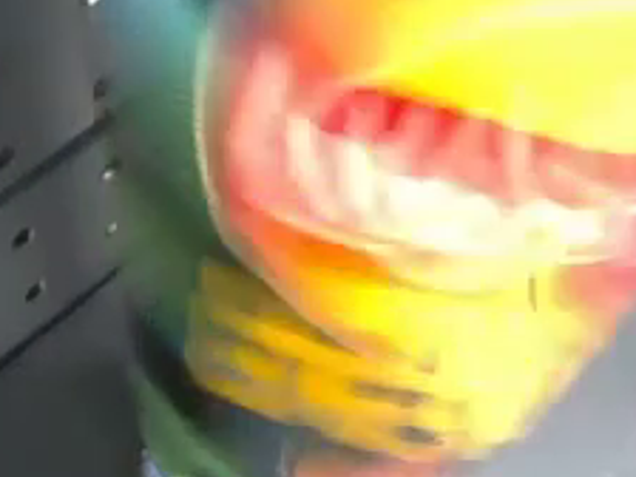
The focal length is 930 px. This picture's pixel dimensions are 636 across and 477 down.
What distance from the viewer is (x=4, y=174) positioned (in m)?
0.172

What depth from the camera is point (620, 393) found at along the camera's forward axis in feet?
0.763

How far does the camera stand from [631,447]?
22.5 centimetres

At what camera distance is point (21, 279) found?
0.196m

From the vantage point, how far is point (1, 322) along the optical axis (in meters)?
0.198

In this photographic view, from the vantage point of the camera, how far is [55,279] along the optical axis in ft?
0.675

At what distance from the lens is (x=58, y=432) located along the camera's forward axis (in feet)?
0.654

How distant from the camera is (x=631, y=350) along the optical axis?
0.790 ft
